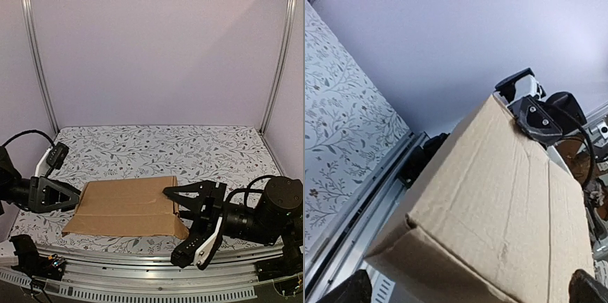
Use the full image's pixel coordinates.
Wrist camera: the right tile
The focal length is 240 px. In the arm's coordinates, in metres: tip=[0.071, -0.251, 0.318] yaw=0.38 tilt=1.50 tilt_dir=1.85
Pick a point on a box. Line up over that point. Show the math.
Box: at (493, 209)
Going straight down, the gripper lands at: (470, 287)
Gap right in the image ≈ -0.004 m
Gap up in the image ≈ 0.035 m
Image right, in the arm's axes = (cos(yaw), sin(yaw)) = (cos(0.38), sin(0.38)) = (0.929, 0.371)
Image up, in the arm's axes = (-sin(yaw), cos(yaw)) = (-0.371, 0.929)
Move = gap right × image right + gap up × image up = -0.004 × (0.929, 0.371) + 0.035 × (-0.371, 0.929) = (-0.017, 0.031) m
New position = tip + move = (0.071, -0.251) + (-0.017, 0.031) = (0.054, -0.220) m
Length of the move = √((-0.017)² + 0.031²) = 0.035 m
Lined up already (within 0.02 m)? 0.035 ≥ 0.02, so no
